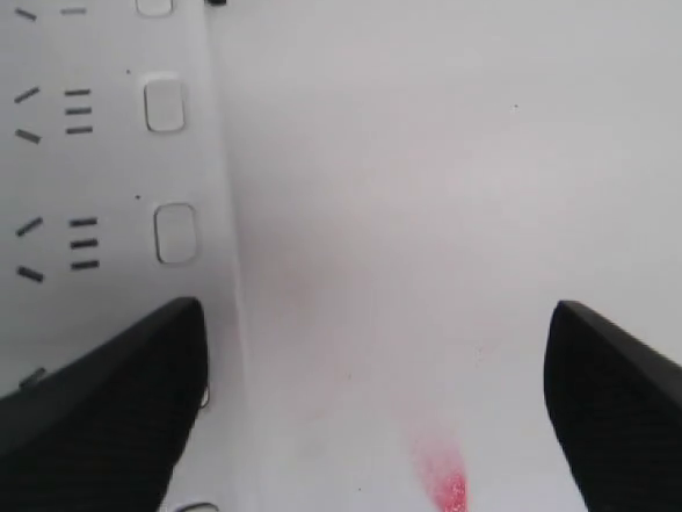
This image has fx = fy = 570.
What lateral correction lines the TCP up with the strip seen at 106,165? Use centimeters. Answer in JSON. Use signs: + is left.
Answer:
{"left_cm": 8.0}
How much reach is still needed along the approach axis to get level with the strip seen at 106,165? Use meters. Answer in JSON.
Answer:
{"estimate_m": 0.067}
